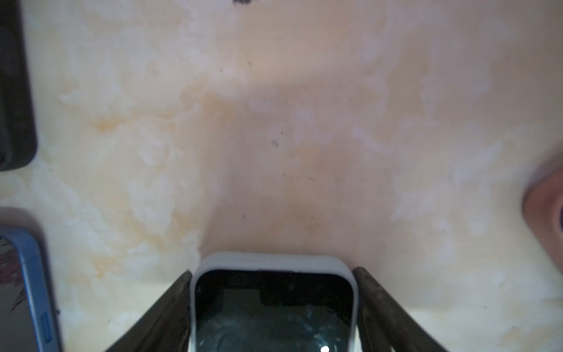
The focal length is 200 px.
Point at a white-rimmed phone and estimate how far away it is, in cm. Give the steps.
Position in the image: (268, 302)
Opposite edges: (190, 302), (358, 302)
Size in pixels = 358 − 190 = 168 px
Actual size ≈ 7.1 cm
Distance from the camera = focal length × actual size / size in pixels = 200 × 7.1 / 168 = 8.5 cm
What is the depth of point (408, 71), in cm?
8.2
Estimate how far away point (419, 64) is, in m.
0.081
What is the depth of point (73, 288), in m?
0.114
